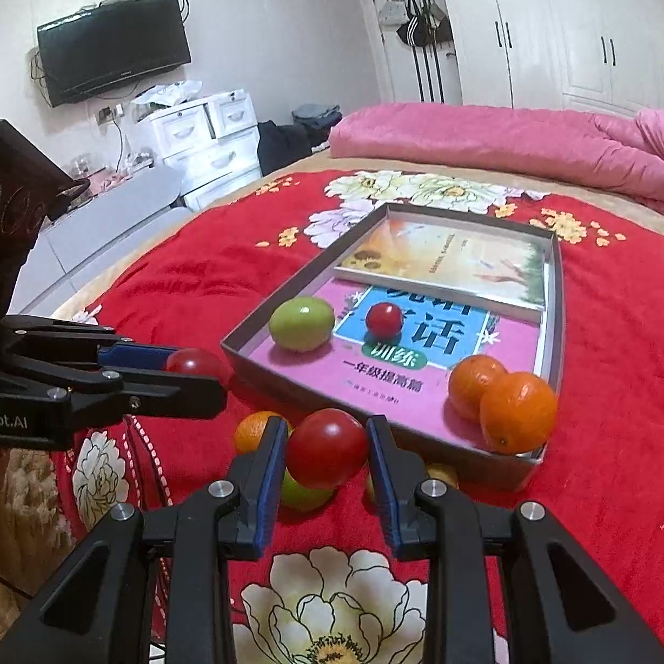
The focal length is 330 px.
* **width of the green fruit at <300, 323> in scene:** 49 mm
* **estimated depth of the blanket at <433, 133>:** 652 mm
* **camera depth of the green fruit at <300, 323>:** 238 mm
